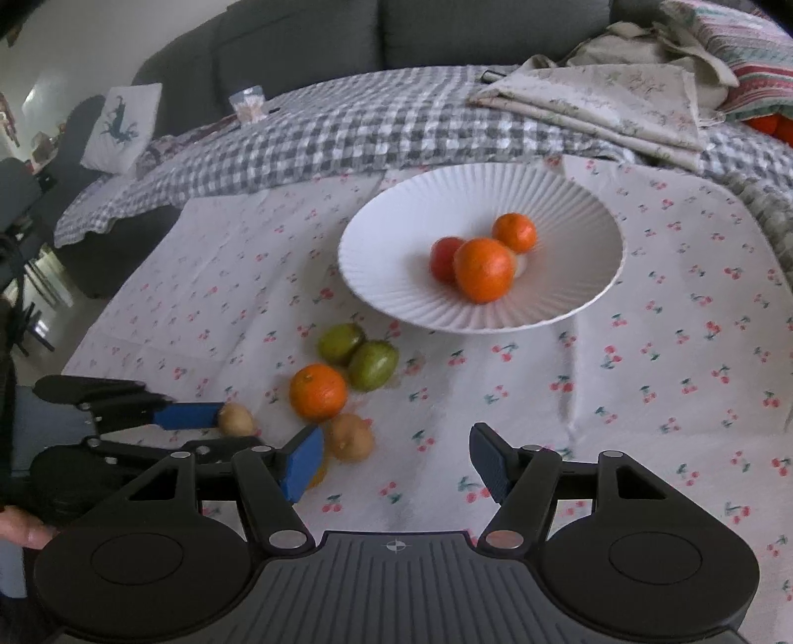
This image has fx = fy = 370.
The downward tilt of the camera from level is 46°.
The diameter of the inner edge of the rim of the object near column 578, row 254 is 20.1 cm.
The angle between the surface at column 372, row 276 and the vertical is 59°.
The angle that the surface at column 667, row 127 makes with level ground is 11°.
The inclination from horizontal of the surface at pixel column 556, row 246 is 23°.
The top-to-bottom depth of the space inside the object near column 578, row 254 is 3.4 cm.
